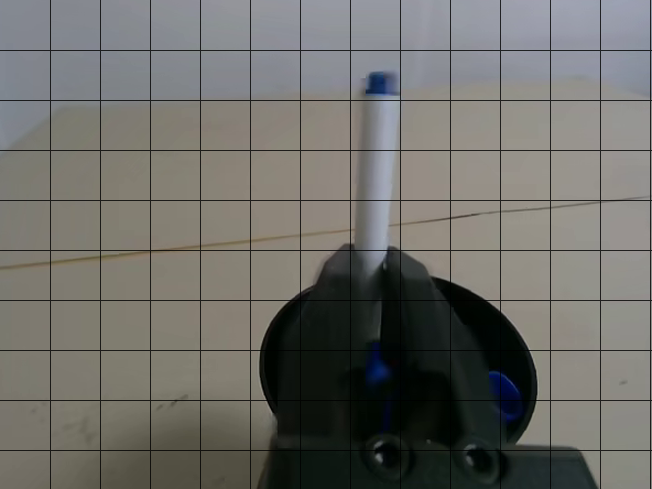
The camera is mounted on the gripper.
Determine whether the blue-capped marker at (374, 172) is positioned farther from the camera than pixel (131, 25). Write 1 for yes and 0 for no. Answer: 0
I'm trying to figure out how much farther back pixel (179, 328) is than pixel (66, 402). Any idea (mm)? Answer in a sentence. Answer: Seen from the camera, pixel (179, 328) lies further off than pixel (66, 402) by about 46 millimetres.
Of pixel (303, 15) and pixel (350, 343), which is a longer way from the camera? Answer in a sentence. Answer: Ranking pixel (303, 15) and pixel (350, 343) by depth, the farther comes out as pixel (303, 15).
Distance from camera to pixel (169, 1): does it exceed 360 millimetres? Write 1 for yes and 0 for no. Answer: 1
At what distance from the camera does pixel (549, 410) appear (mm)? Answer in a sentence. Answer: Looking through the camera, pixel (549, 410) is about 238 millimetres away.
